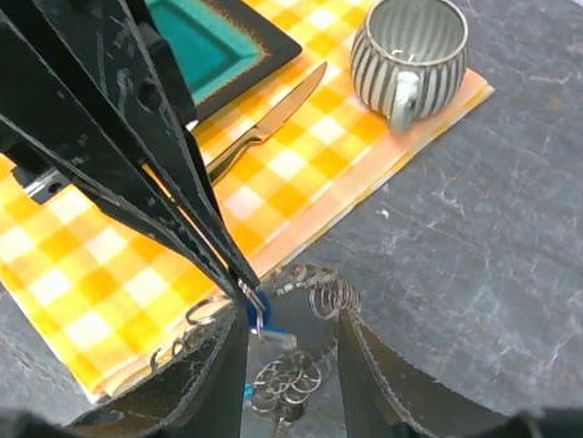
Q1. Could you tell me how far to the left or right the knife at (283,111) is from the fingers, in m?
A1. 0.011 meters to the left

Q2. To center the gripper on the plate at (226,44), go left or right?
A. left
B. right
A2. A. left

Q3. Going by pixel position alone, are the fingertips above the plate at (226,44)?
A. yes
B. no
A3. B. no

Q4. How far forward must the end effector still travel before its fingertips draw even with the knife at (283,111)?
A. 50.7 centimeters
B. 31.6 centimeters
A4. B. 31.6 centimeters

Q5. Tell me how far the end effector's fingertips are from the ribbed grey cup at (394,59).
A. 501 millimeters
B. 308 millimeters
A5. B. 308 millimeters

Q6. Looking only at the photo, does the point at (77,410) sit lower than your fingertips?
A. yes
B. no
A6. A. yes

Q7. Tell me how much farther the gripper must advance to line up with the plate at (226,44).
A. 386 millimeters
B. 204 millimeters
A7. A. 386 millimeters

